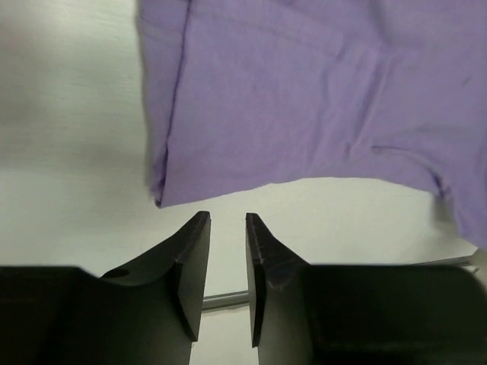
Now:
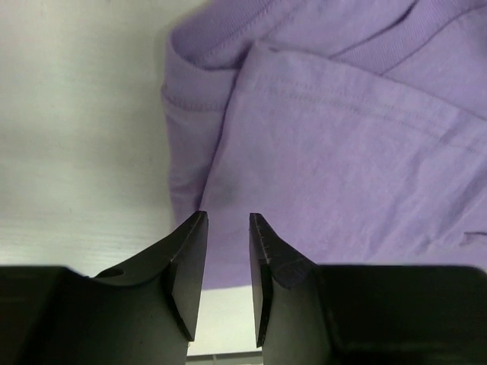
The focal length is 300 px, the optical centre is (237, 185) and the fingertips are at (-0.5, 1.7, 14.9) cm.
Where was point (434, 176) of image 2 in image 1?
[340, 90]
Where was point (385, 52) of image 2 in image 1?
out of view
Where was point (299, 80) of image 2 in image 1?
[232, 7]
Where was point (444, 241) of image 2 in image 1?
[359, 146]
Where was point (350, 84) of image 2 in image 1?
[266, 11]
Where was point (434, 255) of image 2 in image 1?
[356, 161]
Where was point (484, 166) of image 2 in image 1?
[372, 80]
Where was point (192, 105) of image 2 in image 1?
[161, 23]
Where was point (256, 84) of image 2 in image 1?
[203, 9]
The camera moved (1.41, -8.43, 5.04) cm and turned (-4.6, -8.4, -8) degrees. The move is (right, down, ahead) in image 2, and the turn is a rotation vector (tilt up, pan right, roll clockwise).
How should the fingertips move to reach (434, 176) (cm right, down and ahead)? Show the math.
In image 1: (340, 90)
Lens distortion: small
Corrected for the turn = (340, 90) rotated by (4.6, 8.4, 8) degrees = (412, 75)
Shift in y = 75 - 176 = -101 px
Pixels from centre = 75 - 185 = -110 px
Depth = (focal length * move down - pixels from centre * move ahead) / shift = (300 * (-8.43) - (-110) * 5.04) / (-101) = (-2529 - (-554.4)) / (-101) = -1974.6 / (-101) = 19.6 cm
Right of the camera = (x - centre x) * depth / focal length = (434 - 237) * 19.6 / 300 = 12.9 cm
Down from the camera = (y - centre y) * depth / focal length = (176 - 185) * 19.6 / 300 = -0.6 cm
Offset = (right, down, depth) - fingertips = (12.9, -0.6, 19.6) - (-0.5, 1.7, 14.9) = (13.4, -2.3, 4.7) cm
Between the fingers? no
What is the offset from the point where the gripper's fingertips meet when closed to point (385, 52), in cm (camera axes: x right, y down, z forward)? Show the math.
In image 1: out of view, so can't triangulate
Depth ~ 13.5 cm
Right of the camera = (x - centre x) * depth / focal length = (385 - 237) * 13.5 / 300 = 6.7 cm
Down from the camera = (y - centre y) * depth / focal length = (52 - 185) * 13.5 / 300 = -6.0 cm
Offset = (right, down, depth) - fingertips = (6.7, -6.0, 13.5) - (-0.5, 1.7, 14.9) = (7.2, -7.7, -1.4) cm
Between the fingers? no
